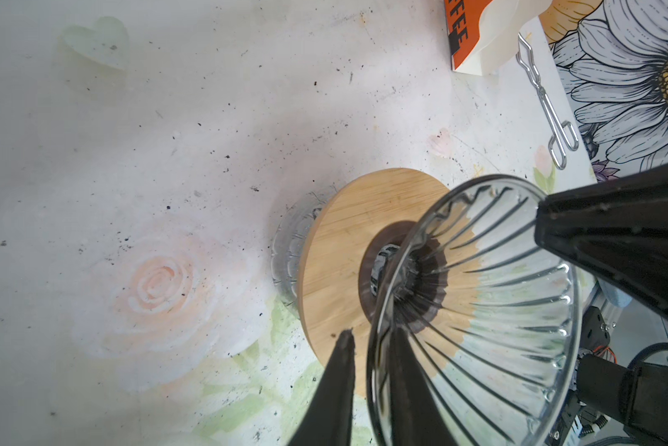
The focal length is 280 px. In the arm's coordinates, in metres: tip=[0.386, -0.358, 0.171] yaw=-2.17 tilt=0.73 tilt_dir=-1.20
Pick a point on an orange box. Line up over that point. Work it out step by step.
Orange box: pixel (462, 4)
Where the gripper would land: (370, 349)
Gap right in the image ≈ 0.176 m
Gap up in the image ≈ 0.265 m
Image right, in the arm's axes = (cos(yaw), sin(yaw)) = (cos(-2.17), sin(-2.17)) = (-0.564, -0.826)
Image up, in the arm's axes = (-sin(yaw), cos(yaw)) = (0.826, -0.564)
Move = gap right * image right + gap up * image up = 0.176 * (-0.564, -0.826) + 0.265 * (0.826, -0.564) = (0.120, -0.295) m
New position = tip + move = (0.386, -0.358) + (0.120, -0.295) = (0.506, -0.653) m
Length of the move = sqrt(0.120^2 + (-0.295)^2) = 0.318 m
Already lined up (within 0.02 m)? 0.318 >= 0.02, so no
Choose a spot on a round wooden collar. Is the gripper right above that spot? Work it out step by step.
Round wooden collar: pixel (351, 228)
Where the gripper would land: (370, 349)
Gap right in the image ≈ 0.013 m, ignoring height (the point only appears left of the landing spot because of the viewpoint)
Gap up in the image ≈ 0.037 m
Image right, in the arm's axes = (cos(yaw), sin(yaw)) = (cos(-2.17), sin(-2.17)) = (-0.564, -0.826)
Image up, in the arm's axes = (-sin(yaw), cos(yaw)) = (0.826, -0.564)
Move = gap right * image right + gap up * image up = 0.013 * (-0.564, -0.826) + 0.037 * (0.826, -0.564) = (0.023, -0.032) m
New position = tip + move = (0.386, -0.358) + (0.023, -0.032) = (0.409, -0.390) m
Length of the move = sqrt(0.023^2 + (-0.032)^2) = 0.039 m
Lined up (within 0.02 m)? 0.039 >= 0.02, so no
